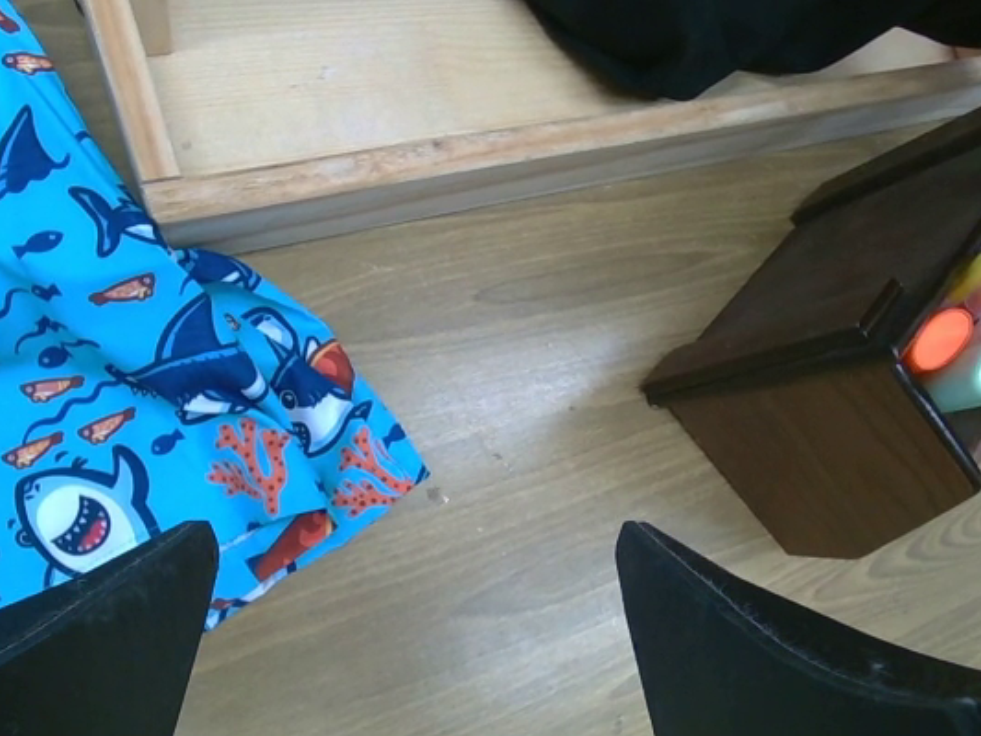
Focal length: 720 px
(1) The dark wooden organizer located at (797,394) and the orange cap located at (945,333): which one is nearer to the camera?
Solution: The orange cap.
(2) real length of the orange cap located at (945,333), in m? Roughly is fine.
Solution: About 0.03 metres.
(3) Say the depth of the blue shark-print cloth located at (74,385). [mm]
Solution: About 301 millimetres.
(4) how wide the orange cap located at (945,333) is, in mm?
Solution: About 16 millimetres.
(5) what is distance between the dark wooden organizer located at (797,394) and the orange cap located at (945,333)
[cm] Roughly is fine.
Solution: About 6 centimetres.
